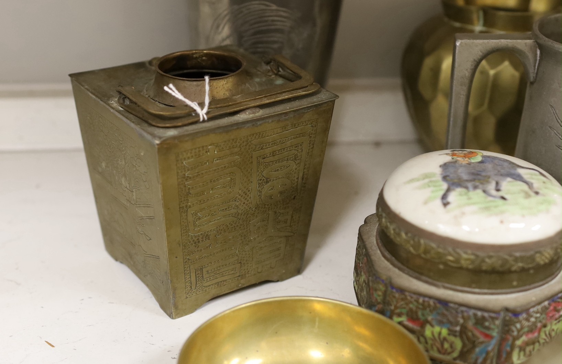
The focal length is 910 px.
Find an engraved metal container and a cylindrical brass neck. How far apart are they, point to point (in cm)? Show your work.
Engraved metal container: at (205, 169), depth ≈ 47.8 cm
Cylindrical brass neck: at (194, 75), depth ≈ 53.6 cm
Gap in the image plane ≈ 5.7 cm
Depth gap = 53.6 − 47.8 = 5.8 cm
Total distance = √(gap in the image plane² + depth gap²) = √(5.7² + 5.8²) = 8.1 cm
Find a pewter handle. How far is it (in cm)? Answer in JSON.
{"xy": [469, 68], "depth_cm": 52.4}
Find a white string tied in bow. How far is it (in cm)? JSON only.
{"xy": [191, 103], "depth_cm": 47.1}
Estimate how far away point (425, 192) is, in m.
0.439
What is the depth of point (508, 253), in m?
0.420
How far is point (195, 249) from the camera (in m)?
0.501
